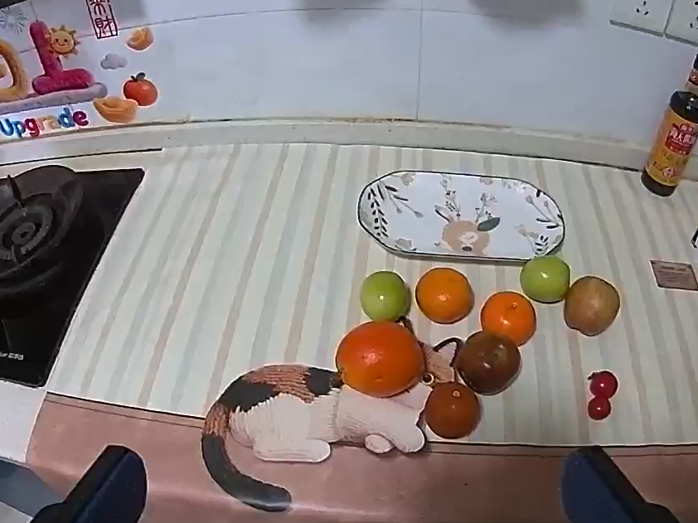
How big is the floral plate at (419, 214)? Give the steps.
Real size ≈ 27.0 cm
Edge pixels: (358, 210), (563, 221)
Apparent size = √((563 - 358)² + (221 - 210)²) = 205 px
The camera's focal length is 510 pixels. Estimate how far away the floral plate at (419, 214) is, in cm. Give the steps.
Distance = focal length · real size / apparent size = 510 · 27.0 / 205 = 67.2 cm
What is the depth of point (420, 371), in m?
0.49
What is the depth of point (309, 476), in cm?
46.1
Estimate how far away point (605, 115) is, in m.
0.67
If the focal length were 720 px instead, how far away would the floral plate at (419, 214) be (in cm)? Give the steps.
Distance = focal length · real size / apparent size = 720 · 27.0 / 205 = 94.8 cm
